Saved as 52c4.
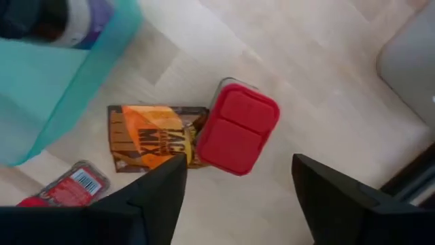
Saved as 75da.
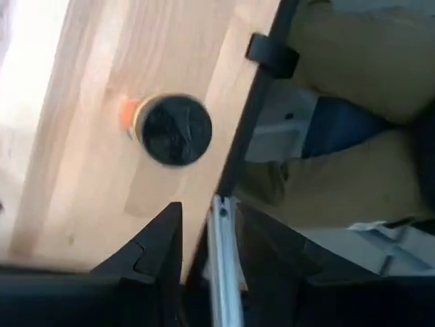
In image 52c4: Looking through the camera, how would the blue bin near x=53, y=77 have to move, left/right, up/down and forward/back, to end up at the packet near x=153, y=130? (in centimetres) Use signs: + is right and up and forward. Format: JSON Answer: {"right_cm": 10.8, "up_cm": -5.6, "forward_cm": -0.1}
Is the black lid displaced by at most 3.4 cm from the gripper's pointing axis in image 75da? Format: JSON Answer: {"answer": true}
